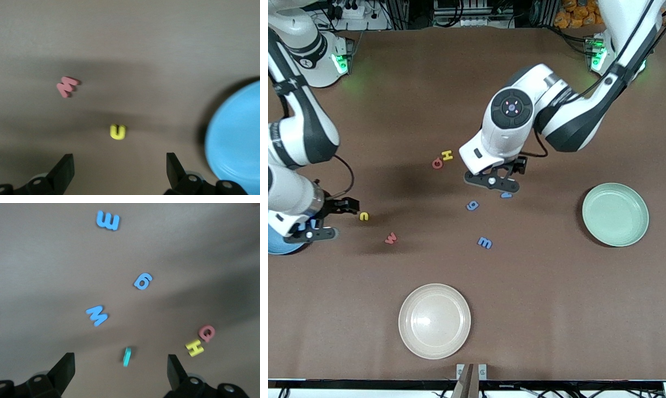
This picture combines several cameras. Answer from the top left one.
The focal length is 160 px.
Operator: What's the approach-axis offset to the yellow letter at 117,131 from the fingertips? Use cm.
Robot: 10.3 centimeters
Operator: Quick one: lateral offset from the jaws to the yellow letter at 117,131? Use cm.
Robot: left by 1.0 centimeters
